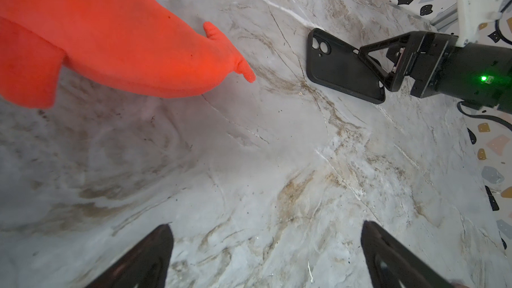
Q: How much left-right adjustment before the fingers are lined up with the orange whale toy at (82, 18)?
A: Left 9.6 cm
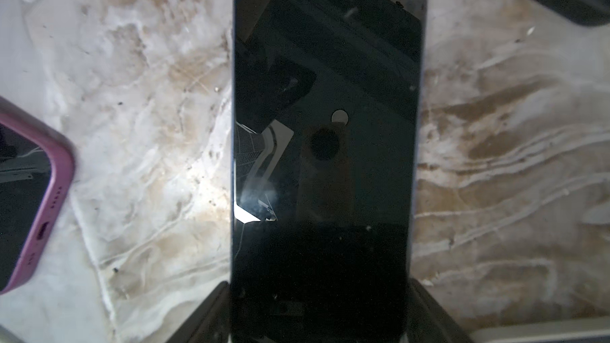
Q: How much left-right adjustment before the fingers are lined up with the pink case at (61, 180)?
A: Left 11.2 cm
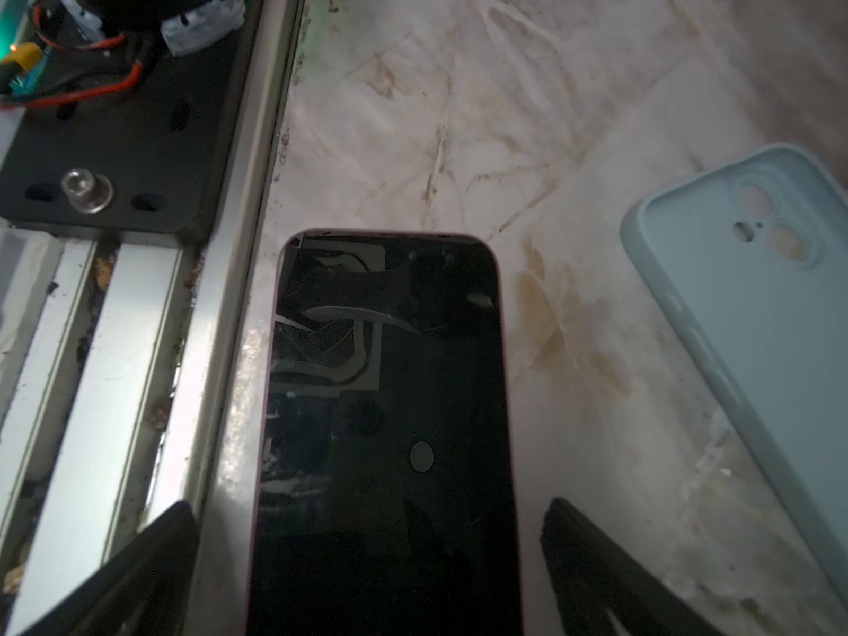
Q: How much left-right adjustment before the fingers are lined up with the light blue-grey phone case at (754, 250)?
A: Right 14.3 cm
